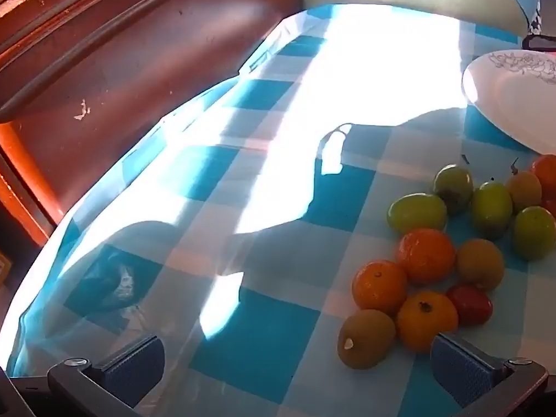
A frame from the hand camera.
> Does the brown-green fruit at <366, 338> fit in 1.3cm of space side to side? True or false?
false
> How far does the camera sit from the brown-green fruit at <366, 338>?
19cm
